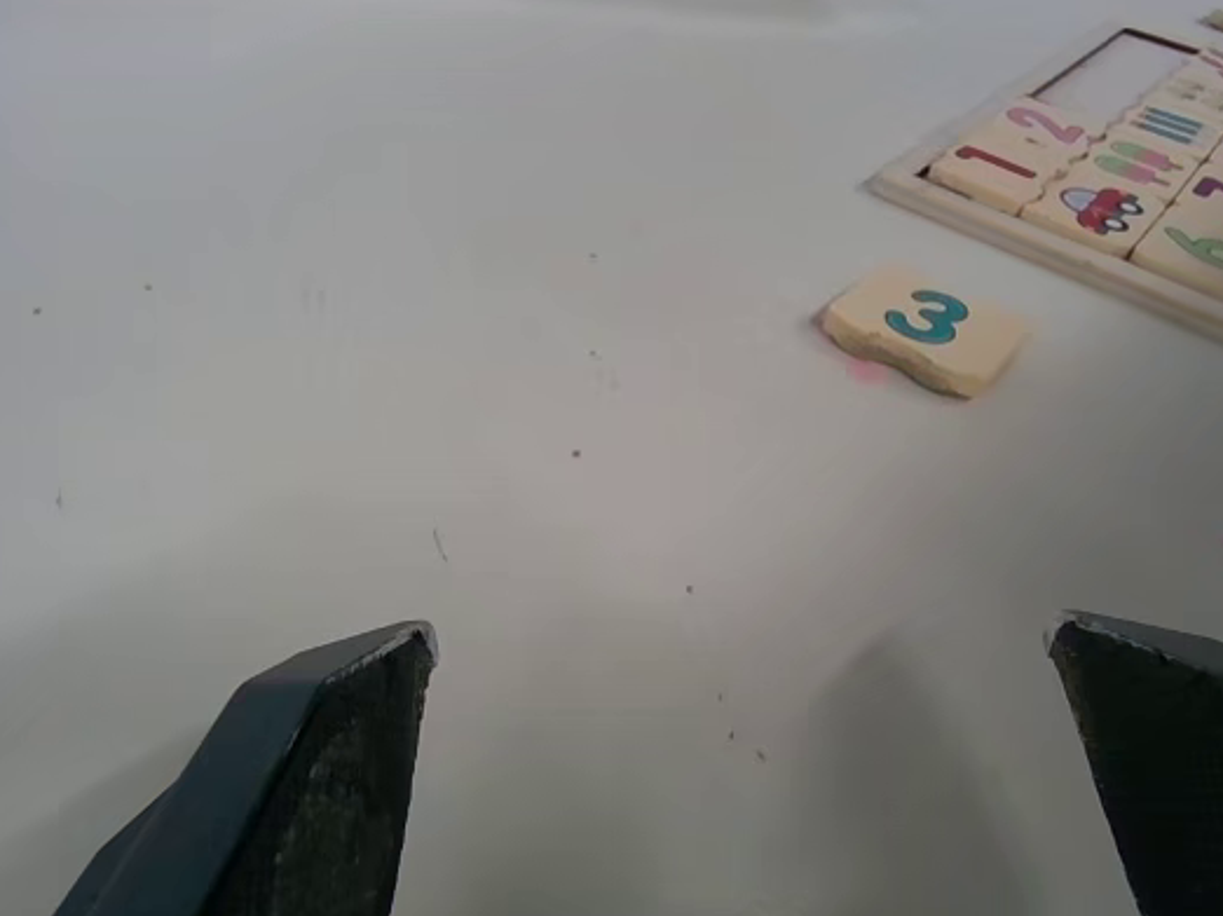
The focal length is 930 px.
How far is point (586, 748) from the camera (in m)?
0.116
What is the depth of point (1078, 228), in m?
0.219
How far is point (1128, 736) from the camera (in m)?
0.087
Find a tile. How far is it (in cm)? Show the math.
Position in the image: (905, 319)
Edges: (843, 294), (1009, 365)
Size in the image = sqrt((1009 - 843)**2 + (365 - 294)**2) = 181 px
Actual size ~ 3.6 cm
Distance = focal length * actual size / size in the image = 930 * 3.6 / 181 = 18.5 cm
